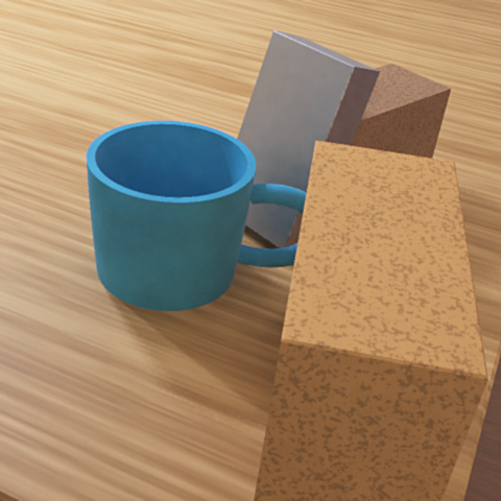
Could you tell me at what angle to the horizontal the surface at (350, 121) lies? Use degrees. approx. 90°
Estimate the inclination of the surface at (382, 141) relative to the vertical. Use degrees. approx. 0°
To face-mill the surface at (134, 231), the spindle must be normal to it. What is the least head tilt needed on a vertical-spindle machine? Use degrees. approx. 87°
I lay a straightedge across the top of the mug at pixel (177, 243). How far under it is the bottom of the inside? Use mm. approx. 65mm
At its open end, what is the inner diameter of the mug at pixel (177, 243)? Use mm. approx. 75mm
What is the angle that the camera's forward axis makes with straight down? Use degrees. approx. 55°
